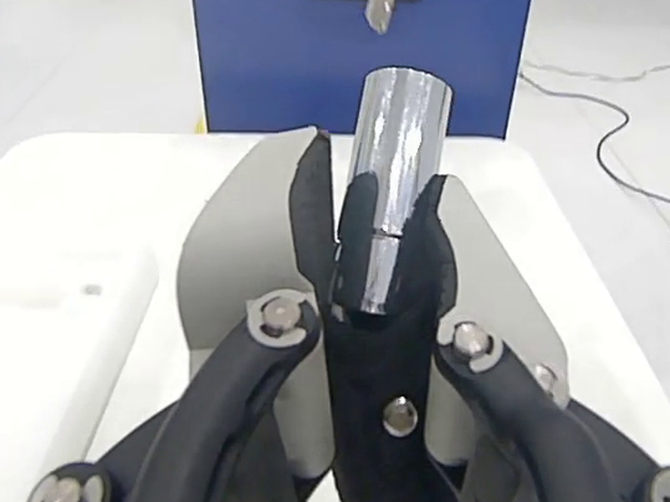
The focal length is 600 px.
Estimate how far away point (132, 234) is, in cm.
54.6
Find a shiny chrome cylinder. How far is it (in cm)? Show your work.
Location: (403, 112)
Edges: (367, 312), (411, 70)
Size in pixels = √((411 - 367)² + (312 - 70)²) = 246 px
Actual size ≈ 4.9 cm
Depth = focal length × actual size / size in pixels = 600 × 4.9 / 246 = 12.0 cm
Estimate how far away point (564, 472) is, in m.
0.07
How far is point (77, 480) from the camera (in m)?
0.07
